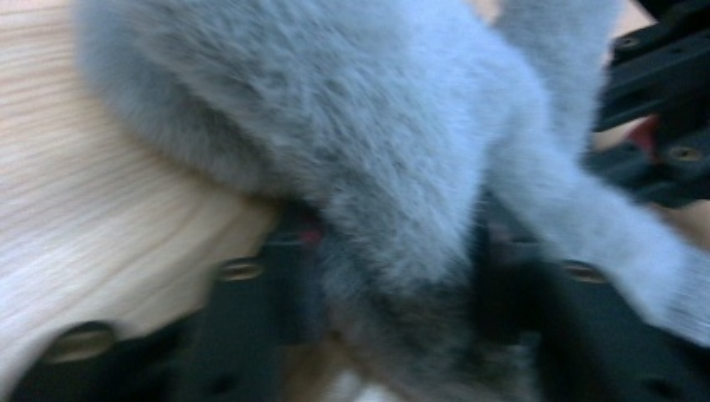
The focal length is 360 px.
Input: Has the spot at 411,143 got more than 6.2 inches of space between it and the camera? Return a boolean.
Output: False
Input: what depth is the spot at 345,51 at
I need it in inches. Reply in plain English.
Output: Looks like 2.9 inches.
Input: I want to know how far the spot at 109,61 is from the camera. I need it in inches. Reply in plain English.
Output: It's about 3.3 inches away.
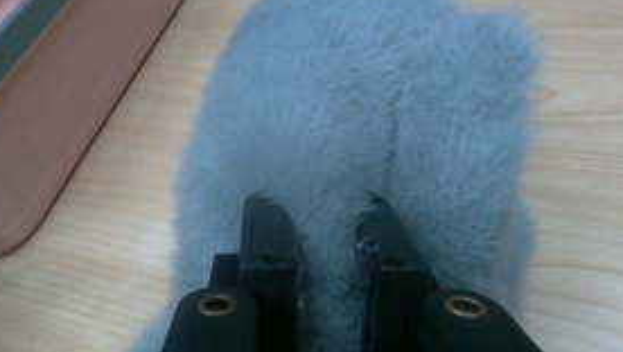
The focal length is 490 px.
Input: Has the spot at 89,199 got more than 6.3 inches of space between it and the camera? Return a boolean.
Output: True
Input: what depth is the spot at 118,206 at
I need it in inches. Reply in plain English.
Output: Looks like 9.8 inches.
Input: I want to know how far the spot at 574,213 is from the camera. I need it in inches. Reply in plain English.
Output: It's about 8.4 inches away.
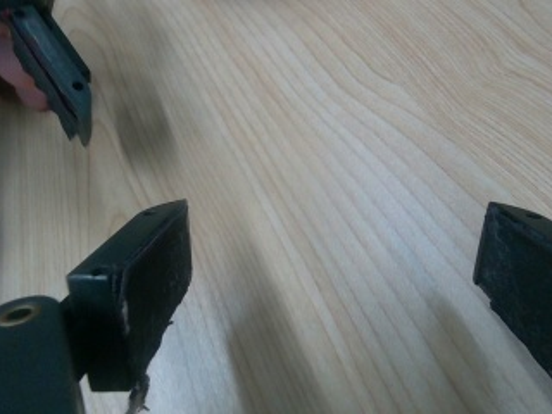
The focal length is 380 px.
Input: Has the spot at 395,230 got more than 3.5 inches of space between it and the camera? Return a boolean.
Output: True
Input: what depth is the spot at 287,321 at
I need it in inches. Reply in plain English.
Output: Looks like 4.6 inches.
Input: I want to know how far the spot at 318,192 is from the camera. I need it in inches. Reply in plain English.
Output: It's about 5.5 inches away.
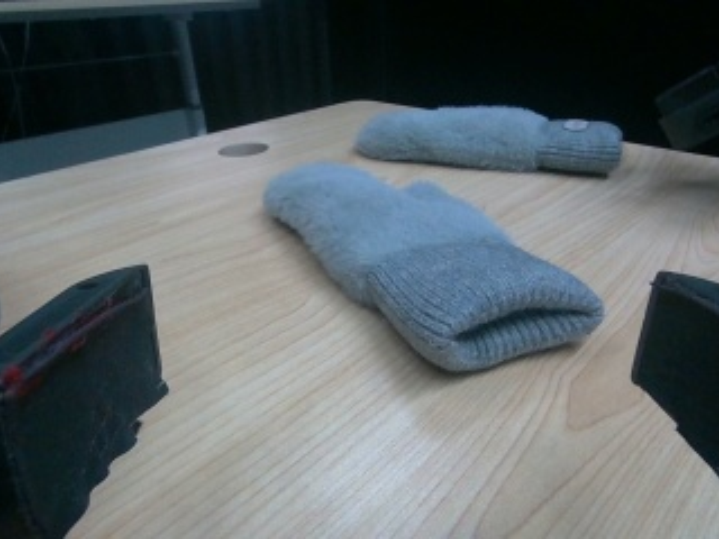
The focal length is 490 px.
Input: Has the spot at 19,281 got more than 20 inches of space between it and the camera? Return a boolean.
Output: False
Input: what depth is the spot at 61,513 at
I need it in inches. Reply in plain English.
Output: Looks like 2.4 inches.
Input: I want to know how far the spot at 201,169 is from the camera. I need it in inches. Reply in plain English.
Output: It's about 17.1 inches away.
